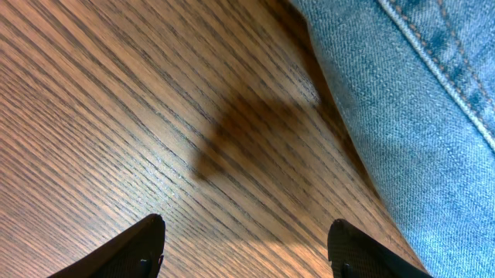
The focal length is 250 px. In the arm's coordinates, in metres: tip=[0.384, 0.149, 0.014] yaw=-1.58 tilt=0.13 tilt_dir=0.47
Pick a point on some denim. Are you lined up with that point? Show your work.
Denim: at (404, 51)
Spot straight below the gripper: (248, 197)
Error right in the image ~ 0.054 m
Error up in the image ~ 0.064 m
Image right, in the arm's axes = (cos(yaw), sin(yaw)) = (cos(-1.58), sin(-1.58)) = (-0.009, -1.000)
Image up, in the arm's axes = (-sin(yaw), cos(yaw)) = (1.000, -0.009)
Move = error right * image right + error up * image up = 0.054 * (-0.009, -1.000) + 0.064 * (1.000, -0.009) = (0.064, -0.055) m
Target = tip + move = (0.384, 0.149) + (0.064, -0.055) = (0.448, 0.094) m
Length of the move = sqrt(0.064**2 + (-0.055)**2) = 0.084 m
Lined up (within 0.02 m)? 0.084 >= 0.02, so no
